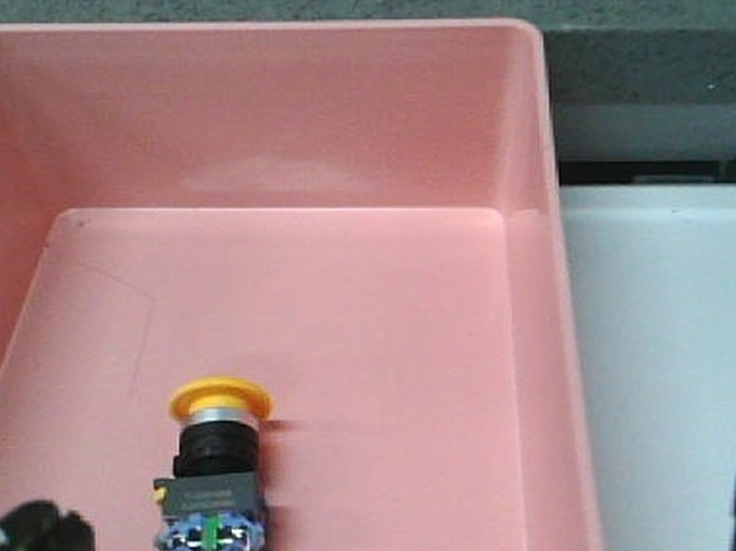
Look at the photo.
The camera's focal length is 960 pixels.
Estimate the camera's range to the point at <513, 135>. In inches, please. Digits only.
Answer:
17
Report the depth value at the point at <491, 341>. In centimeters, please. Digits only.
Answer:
41
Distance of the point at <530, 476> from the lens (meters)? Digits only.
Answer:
0.35
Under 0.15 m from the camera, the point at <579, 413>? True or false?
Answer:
false
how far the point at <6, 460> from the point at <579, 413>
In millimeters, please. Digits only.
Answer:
236
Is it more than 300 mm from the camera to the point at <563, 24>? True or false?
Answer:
true
